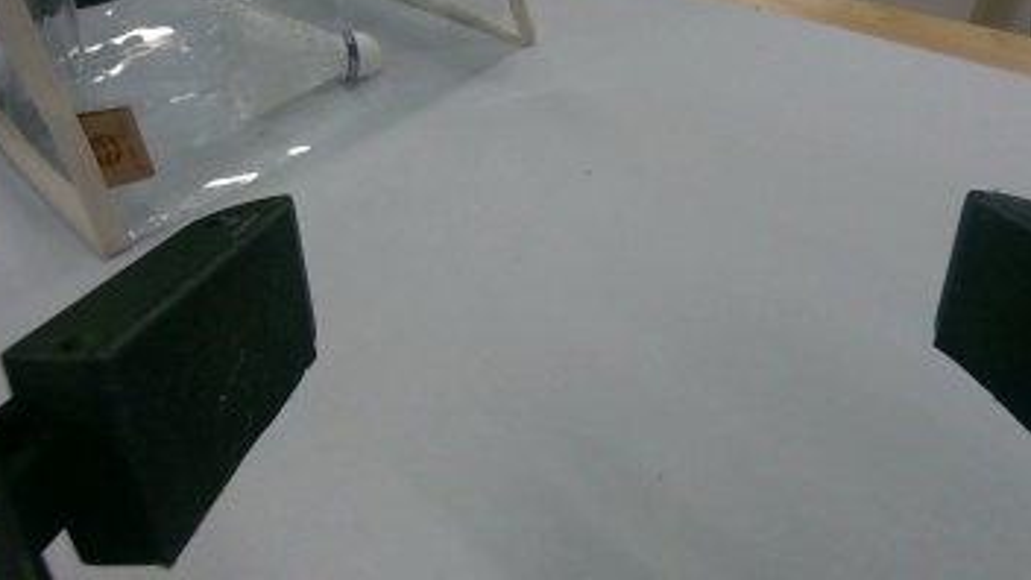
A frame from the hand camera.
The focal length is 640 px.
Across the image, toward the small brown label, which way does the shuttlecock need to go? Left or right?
left
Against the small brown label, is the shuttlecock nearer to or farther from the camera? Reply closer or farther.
farther
